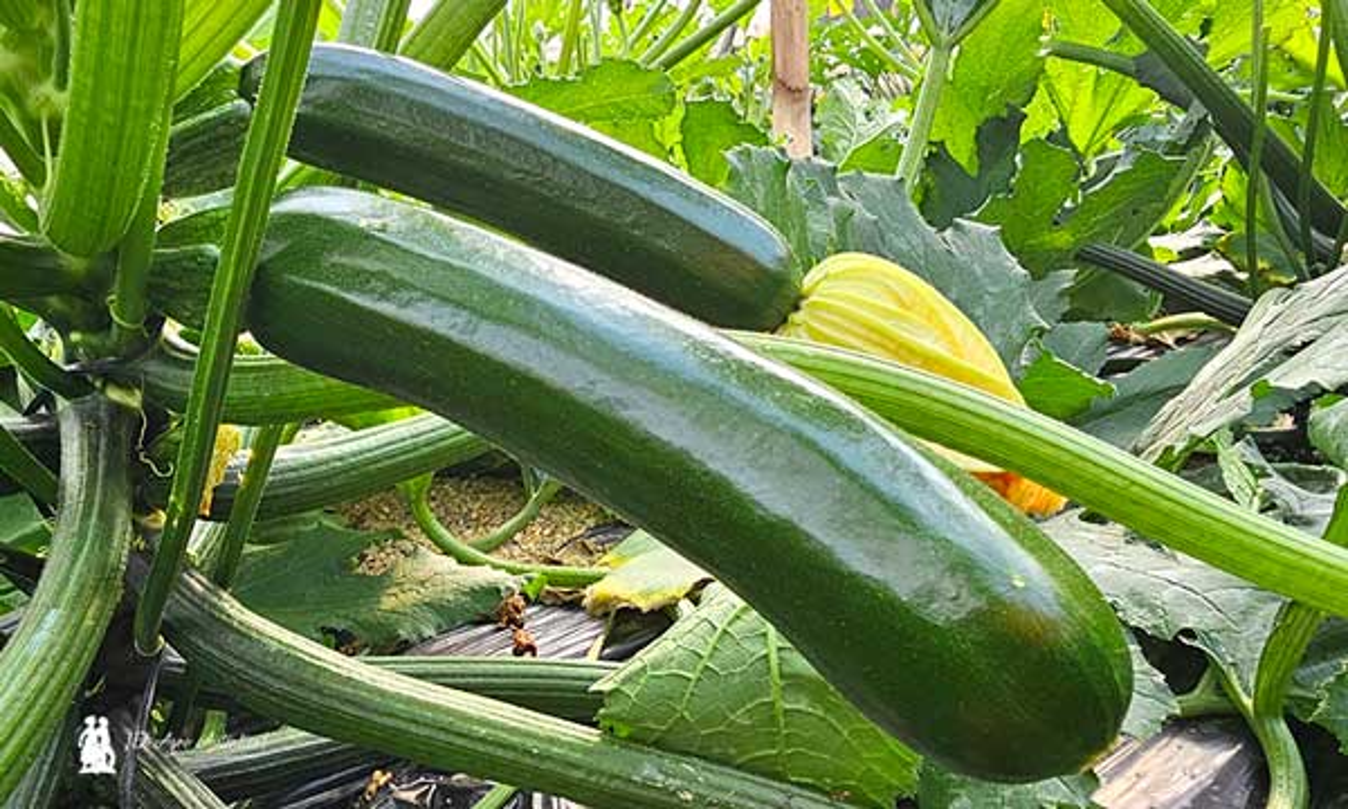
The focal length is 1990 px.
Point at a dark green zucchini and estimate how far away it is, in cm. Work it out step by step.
Position in the image: (715, 473)
Opposite edges: (277, 210), (1119, 715)
Size in pixels = sqrt((1119 - 277)^2 + (715 - 210)^2) = 982 px
Physical size ≈ 22.0 cm
Depth = focal length * physical size / size in pixels = 1990 * 22.0 / 982 = 44.6 cm
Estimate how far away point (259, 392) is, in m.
0.553
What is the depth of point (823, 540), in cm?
43.3
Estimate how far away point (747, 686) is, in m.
0.559
